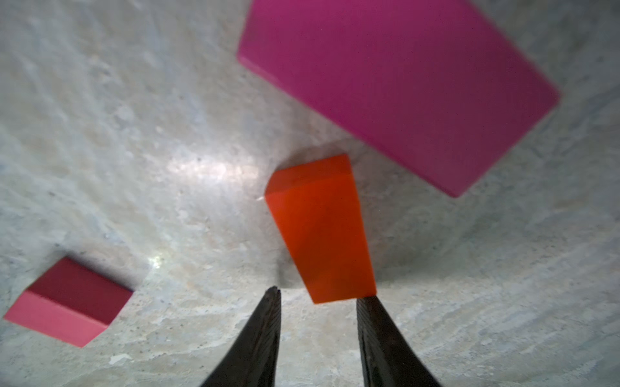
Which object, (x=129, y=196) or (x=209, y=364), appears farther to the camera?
(x=209, y=364)

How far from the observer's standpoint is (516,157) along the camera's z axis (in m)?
0.072

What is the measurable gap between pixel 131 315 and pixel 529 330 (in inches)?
8.38

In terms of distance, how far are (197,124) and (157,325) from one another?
0.107m

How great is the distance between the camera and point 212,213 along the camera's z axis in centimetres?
8.0

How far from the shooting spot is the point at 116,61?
2.21 inches

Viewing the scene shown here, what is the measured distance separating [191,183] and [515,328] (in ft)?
0.582

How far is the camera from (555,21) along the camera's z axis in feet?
0.179

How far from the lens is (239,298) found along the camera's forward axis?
103mm

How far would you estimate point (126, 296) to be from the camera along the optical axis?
97 mm

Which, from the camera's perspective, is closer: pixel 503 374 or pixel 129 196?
pixel 129 196

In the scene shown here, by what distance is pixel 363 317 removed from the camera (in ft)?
0.278

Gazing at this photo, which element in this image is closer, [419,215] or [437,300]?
[419,215]

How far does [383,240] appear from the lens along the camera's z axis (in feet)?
0.290

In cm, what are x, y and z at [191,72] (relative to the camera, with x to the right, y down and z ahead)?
(-3.3, -2.9, 5.8)

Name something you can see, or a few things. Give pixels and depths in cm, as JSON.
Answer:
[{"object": "orange block", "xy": [320, 231], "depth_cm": 6.7}, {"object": "magenta block", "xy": [402, 87], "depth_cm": 5.0}]

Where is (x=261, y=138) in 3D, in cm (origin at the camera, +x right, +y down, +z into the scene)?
(-1.6, -1.5, 6.7)
